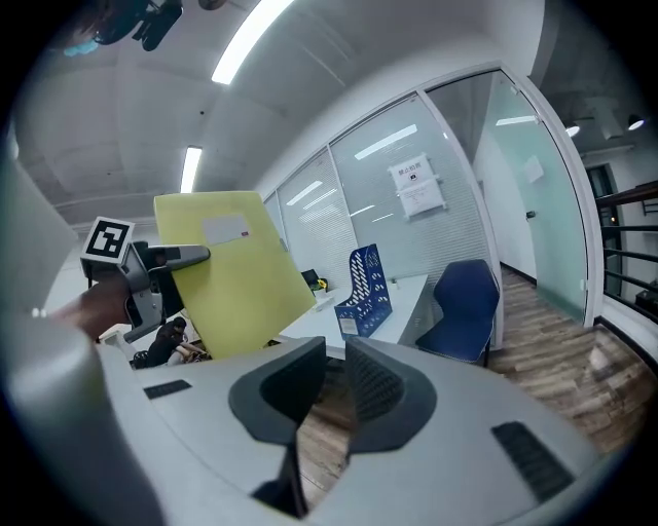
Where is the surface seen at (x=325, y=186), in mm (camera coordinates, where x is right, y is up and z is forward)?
(-73, 846, 1648)

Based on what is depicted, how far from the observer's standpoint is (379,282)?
59.3 centimetres

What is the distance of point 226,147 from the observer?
226.4cm

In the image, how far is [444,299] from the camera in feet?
2.99

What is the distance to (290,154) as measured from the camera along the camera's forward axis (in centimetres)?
195.7

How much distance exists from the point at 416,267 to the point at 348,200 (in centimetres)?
90.4

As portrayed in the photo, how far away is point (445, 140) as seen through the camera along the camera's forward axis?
868mm

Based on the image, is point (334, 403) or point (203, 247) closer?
point (203, 247)

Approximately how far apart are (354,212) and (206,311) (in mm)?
1450

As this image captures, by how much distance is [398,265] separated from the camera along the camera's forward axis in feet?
4.16

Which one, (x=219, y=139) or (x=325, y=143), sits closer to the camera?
(x=325, y=143)

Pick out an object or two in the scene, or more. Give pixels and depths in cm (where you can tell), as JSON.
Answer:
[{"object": "folder", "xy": [231, 272], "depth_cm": 26.0}, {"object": "file holder", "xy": [365, 292]}]

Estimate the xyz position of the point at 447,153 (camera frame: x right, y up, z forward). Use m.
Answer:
(0.892, 0.833, 0.887)

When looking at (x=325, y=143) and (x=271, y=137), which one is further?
(x=271, y=137)

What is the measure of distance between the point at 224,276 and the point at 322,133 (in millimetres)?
2079

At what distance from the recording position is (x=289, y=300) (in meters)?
0.36

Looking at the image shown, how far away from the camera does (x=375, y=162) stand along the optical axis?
1257mm

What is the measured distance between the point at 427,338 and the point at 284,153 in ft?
9.08
